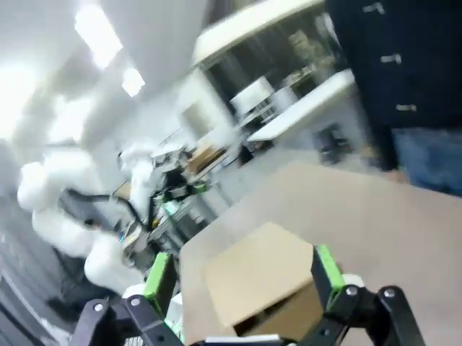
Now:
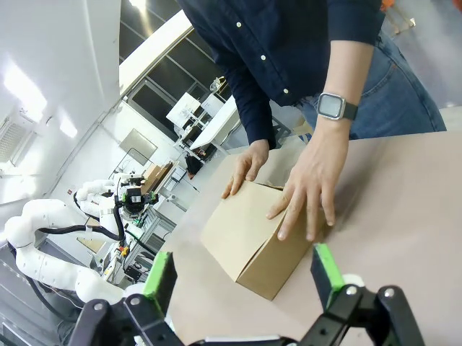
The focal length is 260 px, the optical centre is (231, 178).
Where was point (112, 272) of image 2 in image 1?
[135, 241]
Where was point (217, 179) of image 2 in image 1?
[274, 185]
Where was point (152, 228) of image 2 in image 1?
[187, 209]
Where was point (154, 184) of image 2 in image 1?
[202, 165]
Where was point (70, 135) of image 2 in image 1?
[130, 94]
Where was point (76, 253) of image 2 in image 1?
[105, 210]
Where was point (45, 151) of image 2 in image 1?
[102, 102]
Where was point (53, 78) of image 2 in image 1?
[126, 33]
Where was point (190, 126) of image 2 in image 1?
[253, 115]
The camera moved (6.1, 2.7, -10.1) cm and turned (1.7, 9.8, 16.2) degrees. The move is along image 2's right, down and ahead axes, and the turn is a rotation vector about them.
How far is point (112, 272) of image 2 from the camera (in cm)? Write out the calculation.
Same point in image 1: (135, 241)
Lens distortion: too large to triangulate
Depth by eye ≈ 215.0 cm
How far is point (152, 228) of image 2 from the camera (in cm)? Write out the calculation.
Same point in image 1: (187, 209)
Lens distortion: small
With the camera's turn undone = (187, 209) rotated by (-1.7, -9.8, -16.2) degrees = (152, 236)
Disparity in y = 236 − 228 = 8 px, too small to triangulate
Depth by eye ≈ 240.4 cm
